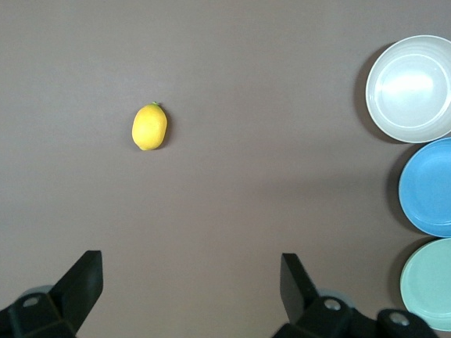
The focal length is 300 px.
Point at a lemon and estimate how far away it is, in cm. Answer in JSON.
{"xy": [149, 127], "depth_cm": 55.7}
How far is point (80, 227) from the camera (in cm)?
64.3
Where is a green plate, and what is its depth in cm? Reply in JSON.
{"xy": [431, 283], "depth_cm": 61.8}
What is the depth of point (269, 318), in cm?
65.2
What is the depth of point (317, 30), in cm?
57.6
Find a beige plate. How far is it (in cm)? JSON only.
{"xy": [414, 88], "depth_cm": 57.4}
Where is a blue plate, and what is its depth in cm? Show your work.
Location: (431, 188)
Edge pixels: (428, 144), (428, 233)
Apparent span = 233 − 144 = 89 px
Physical span ≈ 17.8 cm
Distance from the camera = focal length × physical span / apparent span = 300 × 17.8 / 89 = 60.0 cm
